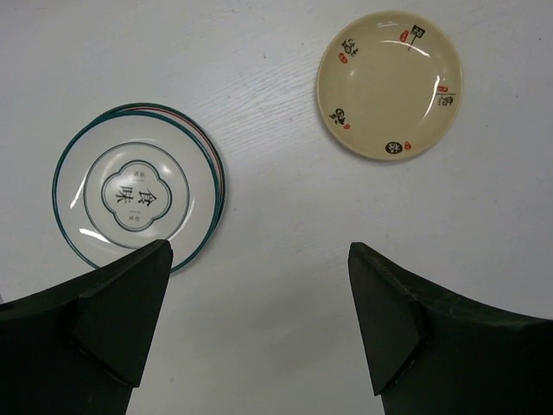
Relative to the gripper, how far over to the left or right is the beige plate at (390, 75) (cm)? Tell me briefly.
Answer: That's 13.3 centimetres to the right.
How far off is the white plate at (135, 177) from the hand's fingertips (cm)? Tell me briefly.
Answer: approx 26.7 centimetres
The beige plate at (390, 75) — how far ahead of the fingertips along the approach axis (cm)? Tell me briefly.
Answer: About 26.2 centimetres.
